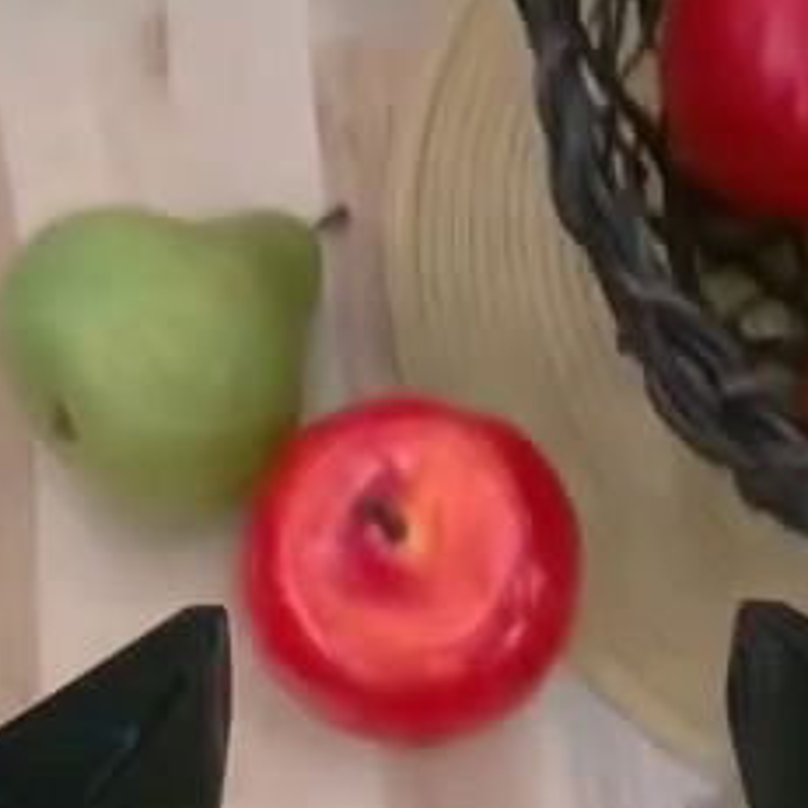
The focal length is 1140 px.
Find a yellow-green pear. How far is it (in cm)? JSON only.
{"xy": [162, 351], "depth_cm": 25.0}
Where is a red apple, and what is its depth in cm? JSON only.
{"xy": [407, 568], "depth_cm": 23.5}
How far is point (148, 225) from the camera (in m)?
0.26
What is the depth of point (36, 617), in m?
0.30
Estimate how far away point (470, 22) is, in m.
0.35
